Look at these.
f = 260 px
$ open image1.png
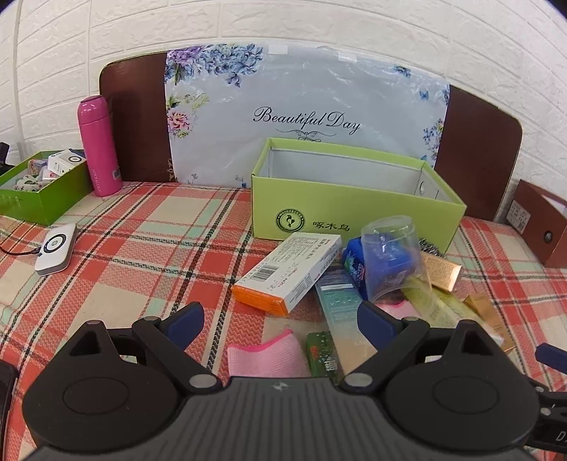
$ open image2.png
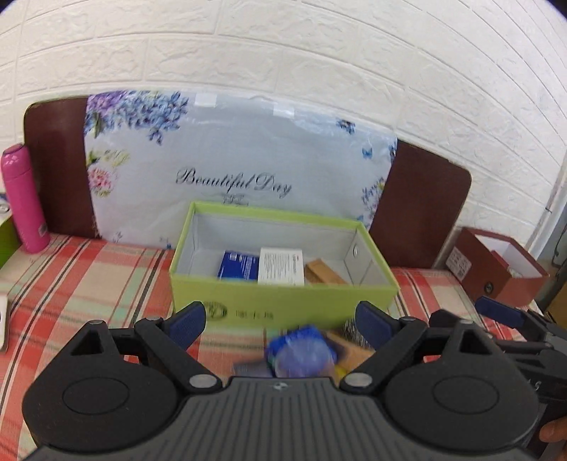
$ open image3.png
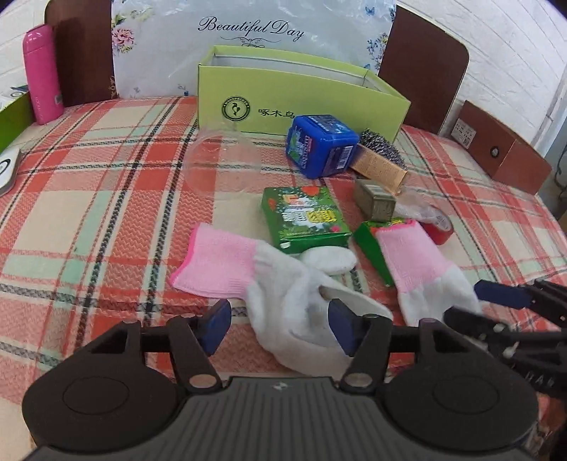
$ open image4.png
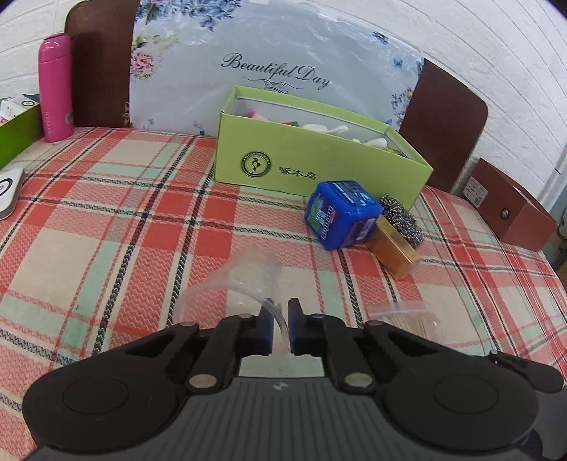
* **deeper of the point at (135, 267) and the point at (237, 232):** The point at (237, 232)
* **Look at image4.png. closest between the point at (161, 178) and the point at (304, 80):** The point at (161, 178)
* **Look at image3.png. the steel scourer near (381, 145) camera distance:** 11.9 inches
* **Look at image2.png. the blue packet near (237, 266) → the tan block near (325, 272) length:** 5.4 inches
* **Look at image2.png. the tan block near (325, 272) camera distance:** 16.1 inches
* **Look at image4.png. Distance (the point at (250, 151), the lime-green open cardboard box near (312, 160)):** 2.8 inches
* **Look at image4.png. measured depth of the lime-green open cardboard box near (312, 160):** 11.7 inches
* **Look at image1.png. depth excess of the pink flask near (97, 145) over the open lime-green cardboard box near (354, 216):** 2.8 inches
